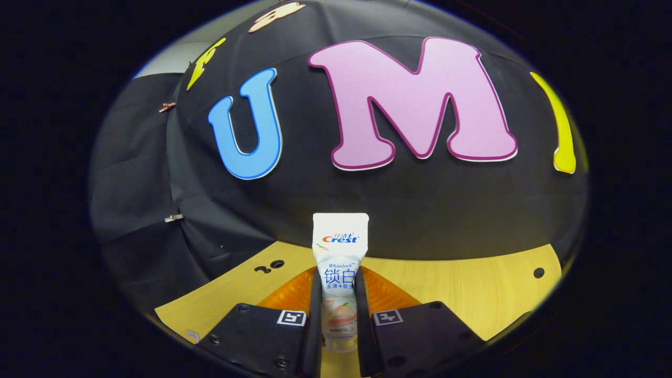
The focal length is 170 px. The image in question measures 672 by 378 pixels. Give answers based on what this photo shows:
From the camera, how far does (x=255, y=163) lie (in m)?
0.40

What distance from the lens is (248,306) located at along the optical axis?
5.9cm

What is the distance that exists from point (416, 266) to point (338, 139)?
1.361 feet

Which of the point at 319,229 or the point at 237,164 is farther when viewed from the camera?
the point at 237,164

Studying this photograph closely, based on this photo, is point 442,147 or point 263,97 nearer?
point 442,147

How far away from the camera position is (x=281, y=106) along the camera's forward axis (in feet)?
1.00

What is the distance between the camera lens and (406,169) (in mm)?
282

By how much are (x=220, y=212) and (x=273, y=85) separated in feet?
2.00

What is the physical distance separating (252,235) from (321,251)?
65.3 cm

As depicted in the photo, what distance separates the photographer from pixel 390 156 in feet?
0.92

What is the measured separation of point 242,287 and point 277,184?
39.2cm

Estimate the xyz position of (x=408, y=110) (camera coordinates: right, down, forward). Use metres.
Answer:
(0.116, -0.154, 0.228)

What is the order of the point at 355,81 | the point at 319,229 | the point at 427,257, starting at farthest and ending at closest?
the point at 427,257, the point at 355,81, the point at 319,229

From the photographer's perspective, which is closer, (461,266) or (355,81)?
(355,81)

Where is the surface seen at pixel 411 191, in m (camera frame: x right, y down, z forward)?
(0.143, -0.005, 0.301)

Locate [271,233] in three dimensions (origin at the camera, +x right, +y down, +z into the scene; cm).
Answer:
(-25.3, 17.7, 60.5)

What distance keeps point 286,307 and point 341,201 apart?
1.032 feet

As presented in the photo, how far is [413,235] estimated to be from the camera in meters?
0.36

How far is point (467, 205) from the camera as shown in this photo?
26.5 centimetres

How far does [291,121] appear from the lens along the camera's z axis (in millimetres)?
314

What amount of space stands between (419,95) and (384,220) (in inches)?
11.63

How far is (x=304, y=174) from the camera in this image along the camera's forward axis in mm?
372

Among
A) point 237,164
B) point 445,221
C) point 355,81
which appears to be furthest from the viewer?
point 237,164
